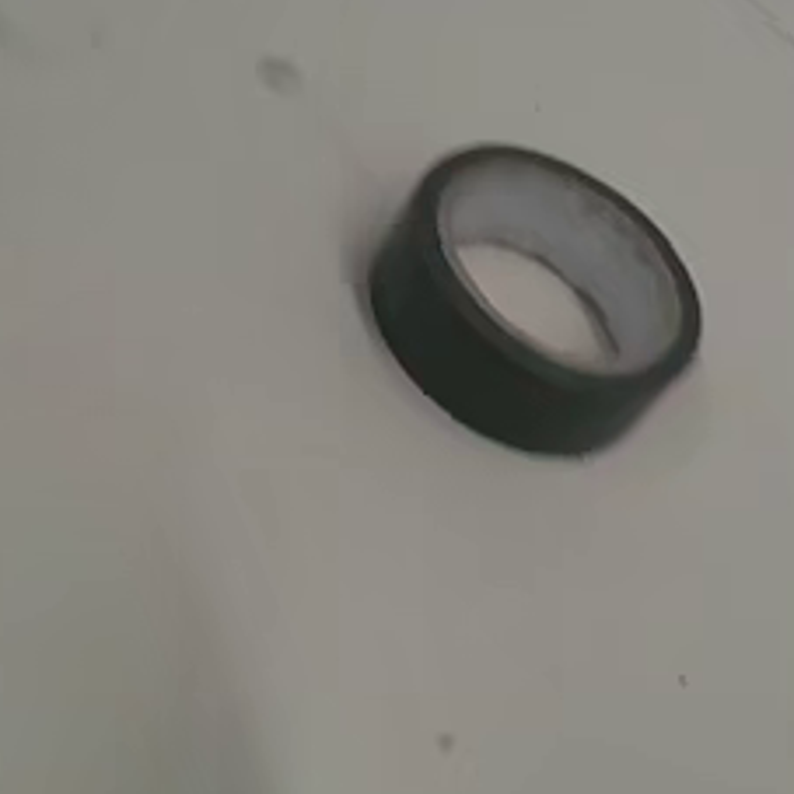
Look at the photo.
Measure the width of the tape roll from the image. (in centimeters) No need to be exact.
~5 cm

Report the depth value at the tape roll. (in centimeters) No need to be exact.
~21 cm

